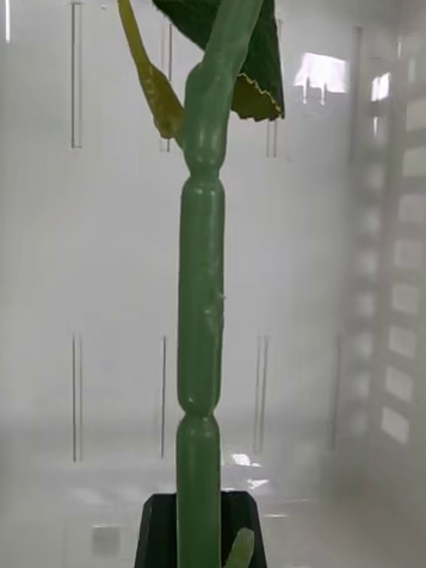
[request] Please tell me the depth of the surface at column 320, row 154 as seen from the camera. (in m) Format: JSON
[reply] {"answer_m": 0.271}
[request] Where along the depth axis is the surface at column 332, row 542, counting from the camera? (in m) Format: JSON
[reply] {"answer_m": 0.258}
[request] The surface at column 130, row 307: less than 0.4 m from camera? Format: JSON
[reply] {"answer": true}
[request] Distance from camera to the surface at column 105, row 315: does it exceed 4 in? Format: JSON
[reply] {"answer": true}
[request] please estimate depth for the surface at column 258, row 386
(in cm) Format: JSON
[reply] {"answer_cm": 28.4}
